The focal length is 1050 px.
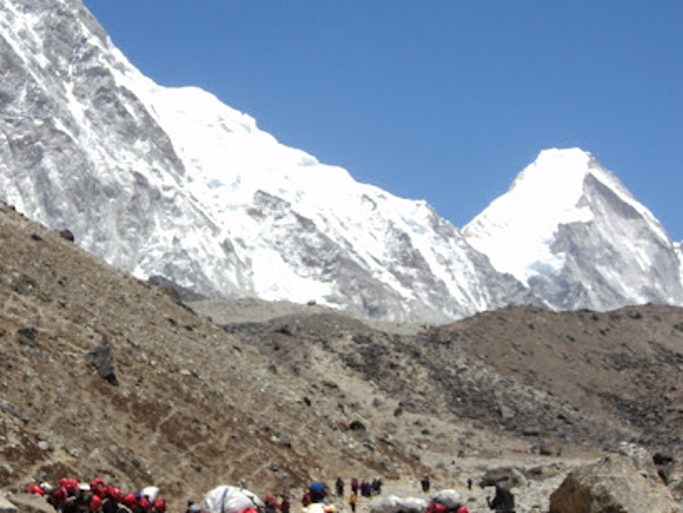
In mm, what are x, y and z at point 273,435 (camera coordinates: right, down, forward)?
(-2402, 6263, 36587)

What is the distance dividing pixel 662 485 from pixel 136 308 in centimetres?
2603

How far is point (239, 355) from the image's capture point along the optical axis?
1797 inches

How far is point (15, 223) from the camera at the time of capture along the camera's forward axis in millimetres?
43131

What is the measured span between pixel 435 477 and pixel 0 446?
1008 inches

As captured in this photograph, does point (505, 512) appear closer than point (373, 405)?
Yes

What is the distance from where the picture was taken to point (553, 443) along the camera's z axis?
75.7 m

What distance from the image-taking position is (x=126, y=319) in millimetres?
39074

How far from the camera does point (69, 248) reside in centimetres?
4499

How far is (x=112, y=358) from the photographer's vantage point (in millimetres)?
32094

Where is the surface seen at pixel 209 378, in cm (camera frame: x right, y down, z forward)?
(-482, 446, 3809)

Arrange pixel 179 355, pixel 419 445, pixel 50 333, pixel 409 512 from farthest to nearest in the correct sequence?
pixel 419 445, pixel 179 355, pixel 50 333, pixel 409 512

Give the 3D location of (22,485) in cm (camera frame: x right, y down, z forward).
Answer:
(-696, 499, 2258)

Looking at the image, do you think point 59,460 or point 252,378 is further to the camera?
point 252,378

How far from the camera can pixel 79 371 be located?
99.7 feet

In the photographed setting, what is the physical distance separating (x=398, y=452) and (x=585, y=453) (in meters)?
28.5

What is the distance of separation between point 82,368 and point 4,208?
1767cm

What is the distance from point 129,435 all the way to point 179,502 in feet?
9.03

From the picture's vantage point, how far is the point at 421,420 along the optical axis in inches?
3045

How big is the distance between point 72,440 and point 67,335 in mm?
6604

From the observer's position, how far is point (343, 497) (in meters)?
37.1

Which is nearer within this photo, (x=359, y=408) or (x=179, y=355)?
(x=179, y=355)

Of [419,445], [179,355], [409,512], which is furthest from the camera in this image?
[419,445]
